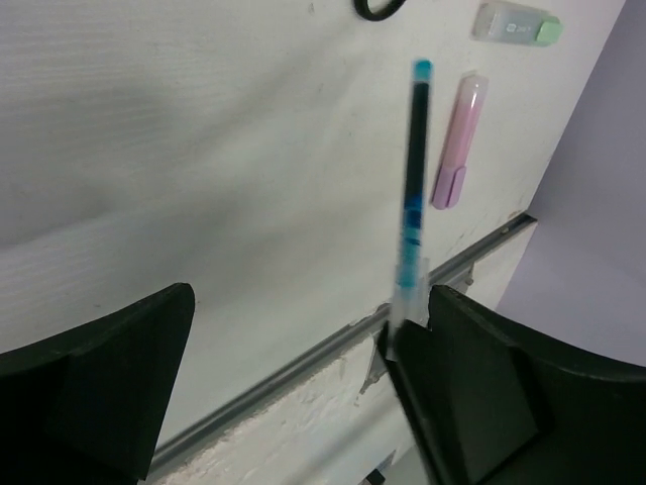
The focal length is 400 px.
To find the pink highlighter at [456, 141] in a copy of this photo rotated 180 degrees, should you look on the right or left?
left
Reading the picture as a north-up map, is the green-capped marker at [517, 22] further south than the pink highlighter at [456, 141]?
no
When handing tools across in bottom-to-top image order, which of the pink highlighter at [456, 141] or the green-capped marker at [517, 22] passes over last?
the green-capped marker
